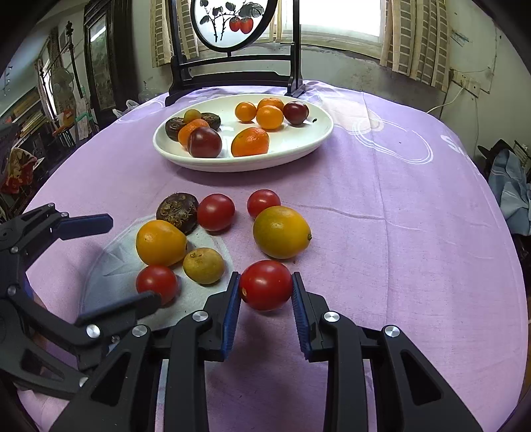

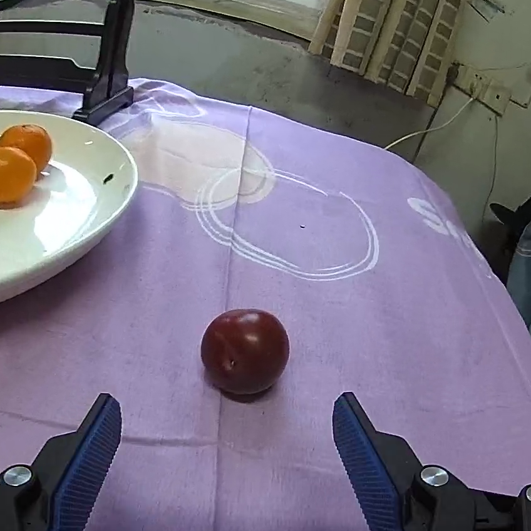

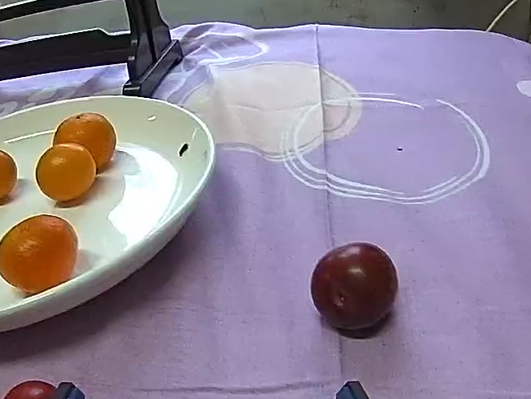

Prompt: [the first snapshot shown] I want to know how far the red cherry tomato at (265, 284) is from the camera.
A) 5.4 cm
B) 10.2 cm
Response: B) 10.2 cm

